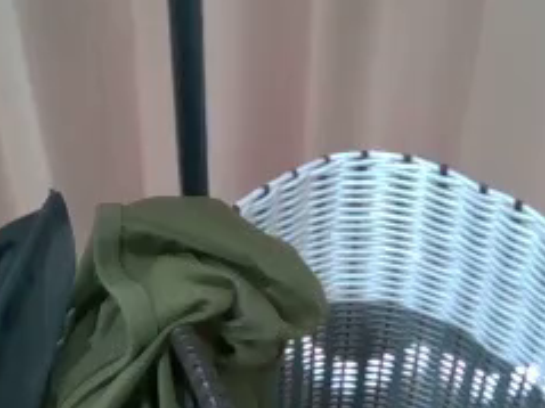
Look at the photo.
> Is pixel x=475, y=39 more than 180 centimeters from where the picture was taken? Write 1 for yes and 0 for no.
0
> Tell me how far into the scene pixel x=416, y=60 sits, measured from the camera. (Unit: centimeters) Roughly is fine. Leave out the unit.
77
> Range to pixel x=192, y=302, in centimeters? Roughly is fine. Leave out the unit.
31
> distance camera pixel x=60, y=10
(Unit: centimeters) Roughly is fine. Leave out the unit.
78
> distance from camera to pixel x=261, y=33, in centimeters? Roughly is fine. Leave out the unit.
77
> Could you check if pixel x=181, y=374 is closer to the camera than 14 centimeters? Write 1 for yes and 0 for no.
0
